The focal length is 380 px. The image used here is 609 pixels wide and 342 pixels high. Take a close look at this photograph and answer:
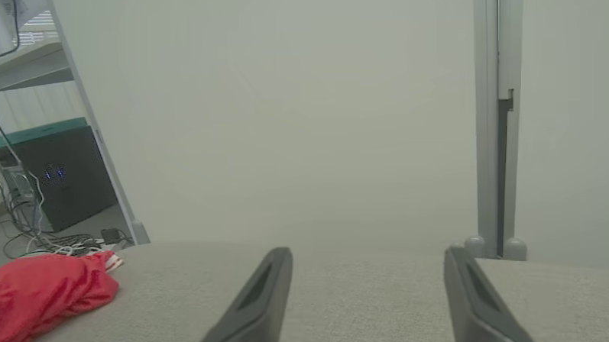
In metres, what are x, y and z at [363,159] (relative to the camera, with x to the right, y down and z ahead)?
(0.115, -0.021, 0.735)

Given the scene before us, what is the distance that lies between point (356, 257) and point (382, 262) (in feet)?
0.116

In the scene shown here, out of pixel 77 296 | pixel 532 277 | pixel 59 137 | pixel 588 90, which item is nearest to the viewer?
pixel 532 277

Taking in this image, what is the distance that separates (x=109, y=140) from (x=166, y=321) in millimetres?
853

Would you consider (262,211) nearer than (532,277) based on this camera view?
No

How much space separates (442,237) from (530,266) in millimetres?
360

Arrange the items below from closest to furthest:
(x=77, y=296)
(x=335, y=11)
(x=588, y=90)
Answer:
(x=77, y=296) < (x=588, y=90) < (x=335, y=11)

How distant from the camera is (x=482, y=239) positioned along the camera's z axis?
65.2 cm

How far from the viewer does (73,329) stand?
1.236 feet

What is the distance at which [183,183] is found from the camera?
100.7 cm

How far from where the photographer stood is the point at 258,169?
0.873 m

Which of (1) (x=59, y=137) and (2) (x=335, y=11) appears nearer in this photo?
(2) (x=335, y=11)

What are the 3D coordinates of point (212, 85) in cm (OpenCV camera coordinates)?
(-18.9, -17.6, 86.5)

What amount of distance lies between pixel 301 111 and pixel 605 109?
516mm

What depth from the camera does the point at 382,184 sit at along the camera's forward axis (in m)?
0.728

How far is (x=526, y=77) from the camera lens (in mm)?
554

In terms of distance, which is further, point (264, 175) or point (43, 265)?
point (264, 175)

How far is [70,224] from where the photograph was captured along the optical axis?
1.849m

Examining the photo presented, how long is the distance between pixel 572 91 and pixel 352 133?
369 mm

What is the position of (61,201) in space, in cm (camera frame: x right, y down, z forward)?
(-108.6, 14.6, 185.0)

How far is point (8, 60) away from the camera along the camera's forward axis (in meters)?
1.322

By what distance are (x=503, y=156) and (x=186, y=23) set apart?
0.674 meters

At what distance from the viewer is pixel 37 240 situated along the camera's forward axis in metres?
1.714
